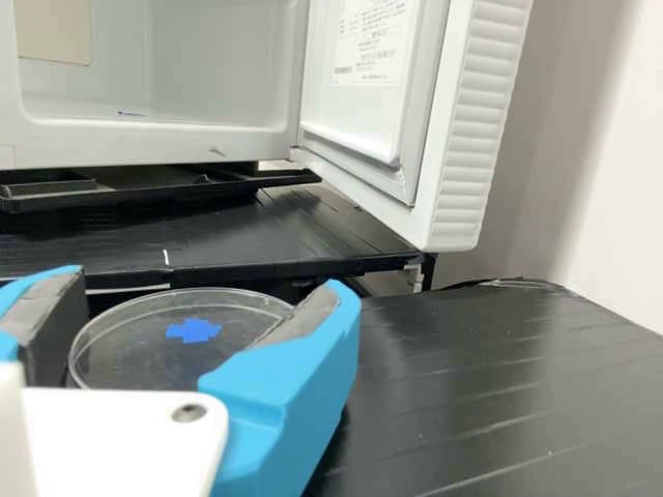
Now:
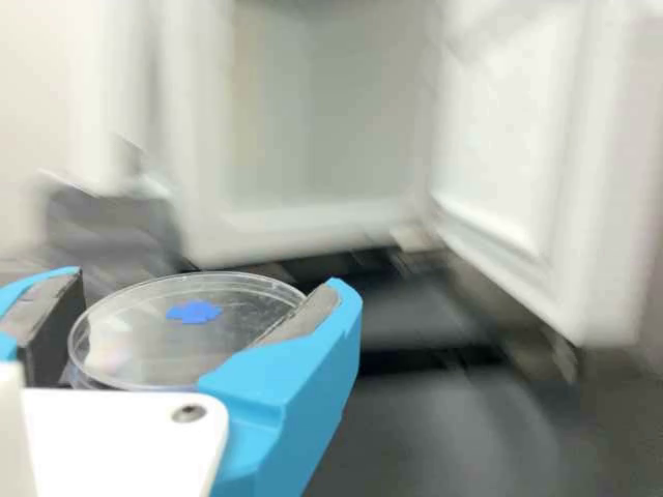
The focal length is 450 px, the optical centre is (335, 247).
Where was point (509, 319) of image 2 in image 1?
[367, 236]
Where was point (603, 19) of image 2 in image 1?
out of view
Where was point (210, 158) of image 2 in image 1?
out of view
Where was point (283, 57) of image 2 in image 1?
out of view
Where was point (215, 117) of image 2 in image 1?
out of view
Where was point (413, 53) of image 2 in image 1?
out of view
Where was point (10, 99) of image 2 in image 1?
out of view
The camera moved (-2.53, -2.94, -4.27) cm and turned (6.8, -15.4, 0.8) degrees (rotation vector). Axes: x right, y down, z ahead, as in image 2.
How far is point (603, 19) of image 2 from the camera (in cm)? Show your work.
Same point in image 1: out of view, so can't triangulate
Depth ≈ 24.3 cm
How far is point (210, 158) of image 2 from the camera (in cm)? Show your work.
Same point in image 1: out of view, so can't triangulate
Depth ≈ 39.3 cm
